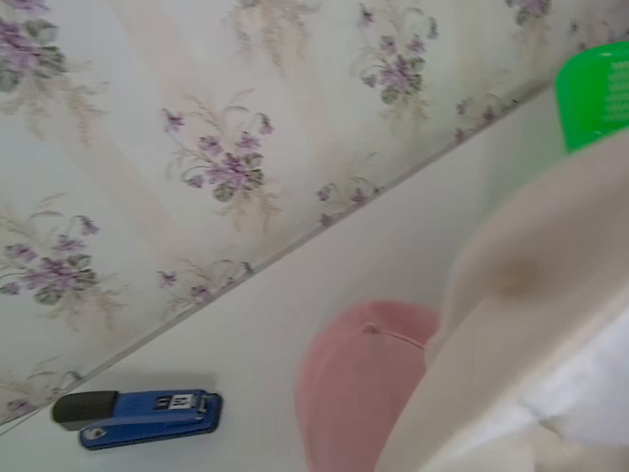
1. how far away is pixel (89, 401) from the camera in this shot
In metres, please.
Maybe 0.464 metres.
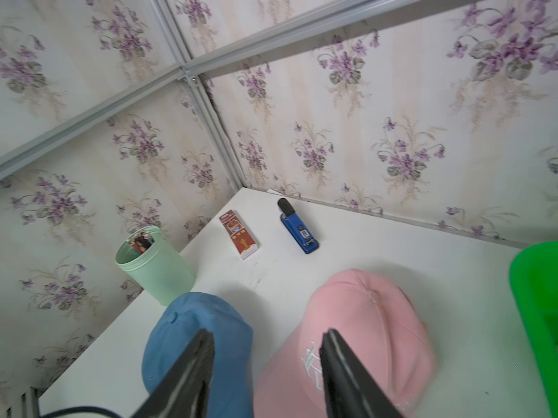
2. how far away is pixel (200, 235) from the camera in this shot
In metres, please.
Maybe 0.709 metres.
